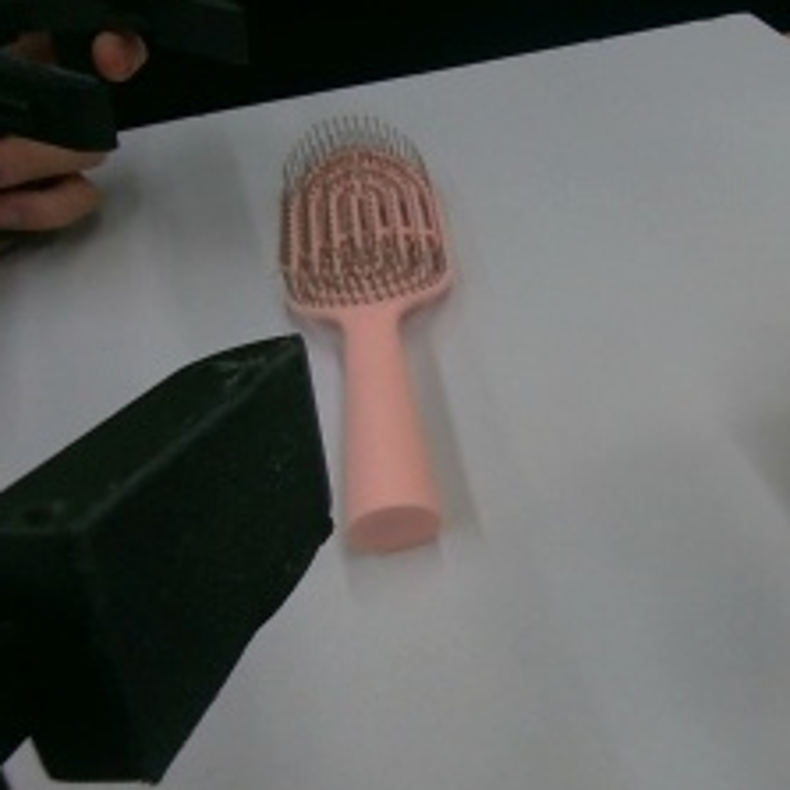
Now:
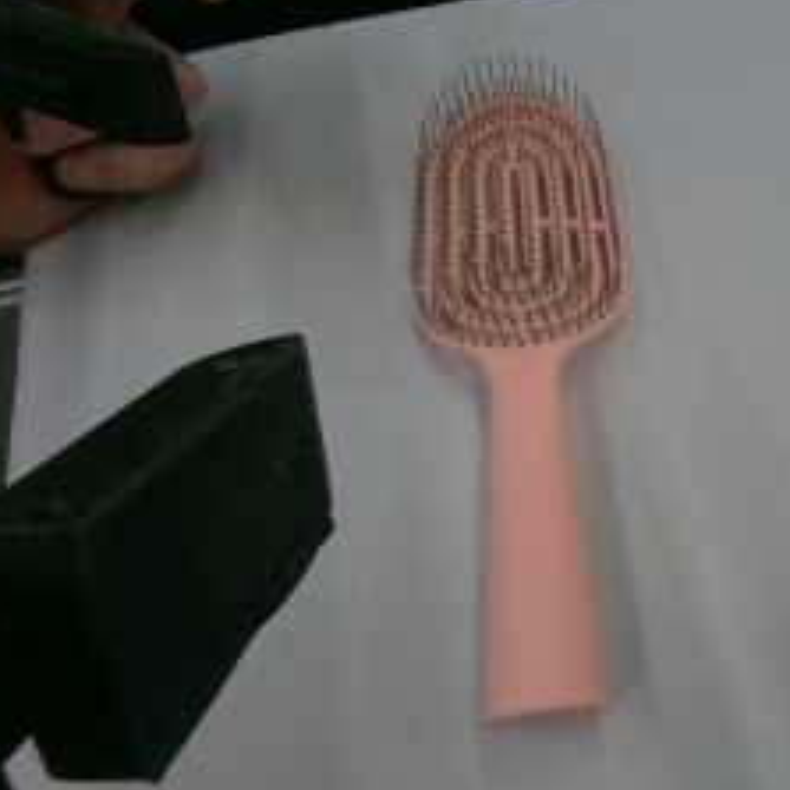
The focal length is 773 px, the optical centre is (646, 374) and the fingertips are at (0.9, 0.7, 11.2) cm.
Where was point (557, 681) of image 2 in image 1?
[399, 492]
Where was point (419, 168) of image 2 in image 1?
[284, 200]
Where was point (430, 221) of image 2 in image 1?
[294, 235]
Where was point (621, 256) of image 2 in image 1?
[446, 251]
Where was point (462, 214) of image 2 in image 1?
[320, 229]
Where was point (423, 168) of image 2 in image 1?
[287, 201]
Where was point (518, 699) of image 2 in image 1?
[370, 505]
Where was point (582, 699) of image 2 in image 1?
[418, 502]
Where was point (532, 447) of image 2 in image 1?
[377, 361]
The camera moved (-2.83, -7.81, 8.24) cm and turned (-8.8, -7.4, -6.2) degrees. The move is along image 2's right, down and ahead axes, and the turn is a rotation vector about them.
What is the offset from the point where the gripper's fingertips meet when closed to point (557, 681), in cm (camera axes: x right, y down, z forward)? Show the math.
Same point in image 1: (399, 492)
Lens distortion: small
Corrected for the turn = (399, 492) rotated by (8.8, 7.4, 6.2) degrees = (502, 350)
Disparity in y = 350 - 681 = -331 px
Pixels from centre = 350 - 374 = -24 px
Depth = (focal length * move down - pixels from centre * move ahead) / disparity = (773 * (-7.81) - (-24) * 8.24) / (-331) = (-6037.13 - (-197.76)) / (-331) = -5839.37 / (-331) = 17.6 cm
Right of the camera = (x - centre x) * depth / focal length = (557 - 646) * 17.6 / 773 = -2.0 cm
Down from the camera = (y - centre y) * depth / focal length = (681 - 374) * 17.6 / 773 = 7.0 cm
Offset = (right, down, depth) - fingertips = (-2.0, 7.0, 17.6) - (0.9, 0.7, 11.2) = (-2.9, 6.3, 6.4) cm
Between the fingers? no
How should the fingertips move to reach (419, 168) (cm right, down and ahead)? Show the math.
Same point in image 1: (284, 200)
Lens distortion: small
Corrected for the turn = (284, 200) rotated by (8.8, 7.4, 6.2) degrees = (411, 48)
Disparity in y = 48 - 168 = -120 px
Pixels from centre = 48 - 374 = -326 px
Depth = (focal length * move down - pixels from centre * move ahead) / disparity = (773 * (-7.81) - (-326) * 8.24) / (-120) = (-6037.13 - (-2686.24)) / (-120) = -3350.89 / (-120) = 27.9 cm
Right of the camera = (x - centre x) * depth / focal length = (419 - 646) * 27.9 / 773 = -8.2 cm
Down from the camera = (y - centre y) * depth / focal length = (168 - 374) * 27.9 / 773 = -7.4 cm
Offset = (right, down, depth) - fingertips = (-8.2, -7.4, 27.9) - (0.9, 0.7, 11.2) = (-9.1, -8.1, 16.7) cm
Between the fingers? no
